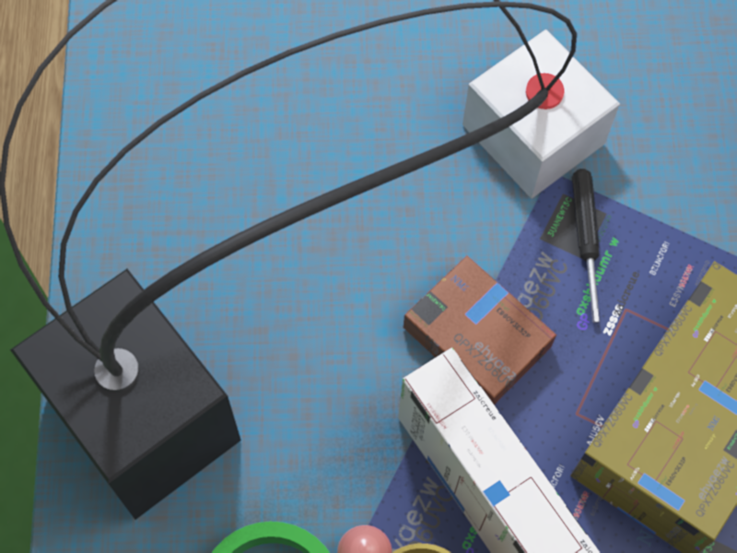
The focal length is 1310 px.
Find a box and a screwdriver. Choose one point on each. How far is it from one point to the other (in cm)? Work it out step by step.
Box: at (480, 327), depth ~ 93.6 cm
Screwdriver: at (587, 229), depth ~ 98.1 cm
Difference in the image plane ~ 11.0 cm
Depth difference = 98.1 - 93.6 = 4.5 cm
Straight-line distance = sqrt(difference in the image plane**2 + depth difference**2) = sqrt(11.0**2 + 4.5**2) = 11.9 cm
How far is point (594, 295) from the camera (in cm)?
96.6
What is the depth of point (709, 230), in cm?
100.1
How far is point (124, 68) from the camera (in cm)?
105.0
